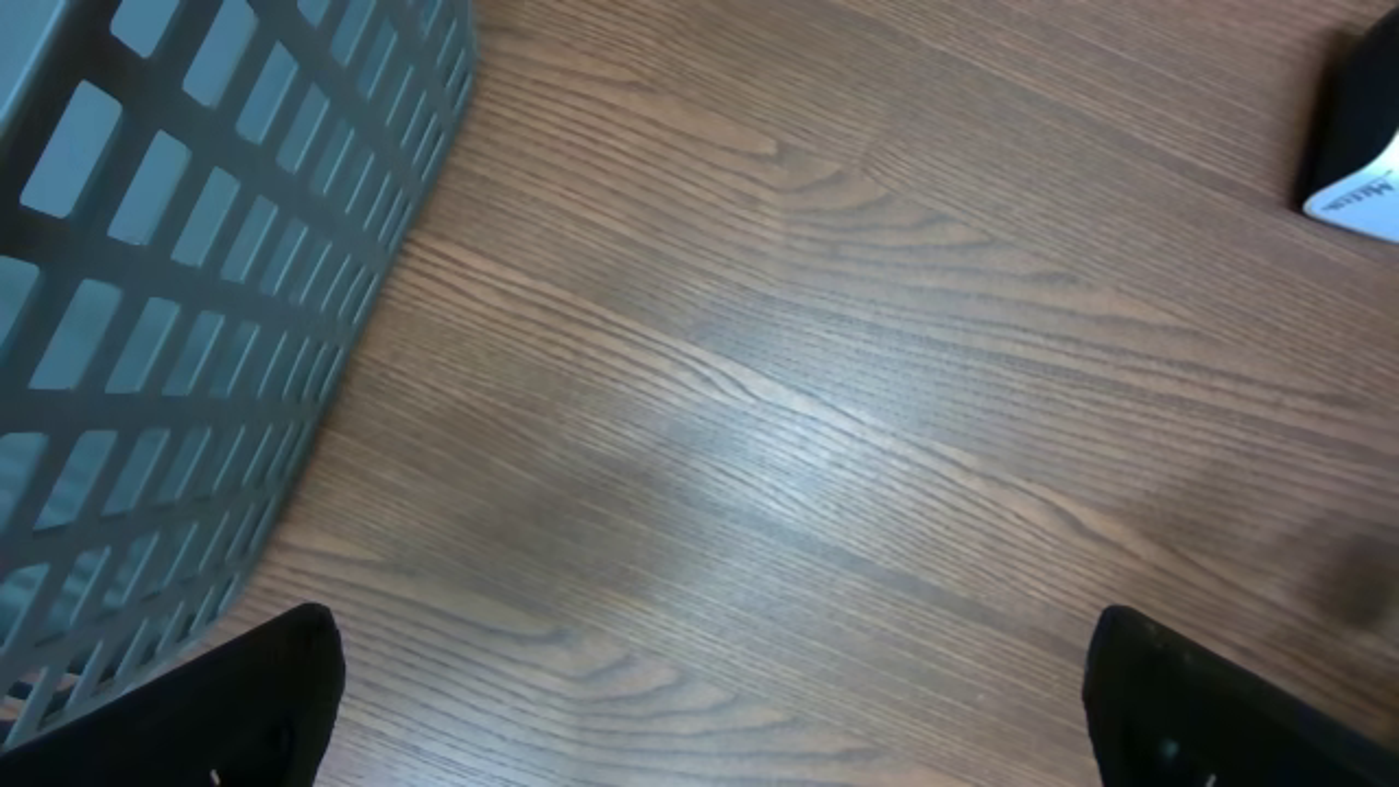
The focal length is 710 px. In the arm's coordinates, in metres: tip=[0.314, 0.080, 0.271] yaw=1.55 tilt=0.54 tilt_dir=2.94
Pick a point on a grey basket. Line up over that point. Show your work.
Grey basket: at (197, 285)
Going straight down, the gripper lands at: (645, 501)
Offset right in the image ≈ -0.128 m
Offset up in the image ≈ 0.070 m
Image right, in the arm's axes = (cos(yaw), sin(yaw)) = (cos(1.55), sin(1.55)) = (0.021, 1.000)
Image up, in the arm's axes = (-sin(yaw), cos(yaw)) = (-1.000, 0.021)
Move = offset right × image right + offset up × image up = -0.128 × (0.021, 1.000) + 0.070 × (-1.000, 0.021) = (-0.073, -0.127) m
New position = tip + move = (0.314, 0.080) + (-0.073, -0.127) = (0.241, -0.047) m
Distance to move = √((-0.073)² + (-0.127)²) = 0.146 m
Lined up before the move (within 0.02 m)? 0.146 ≥ 0.02, so no
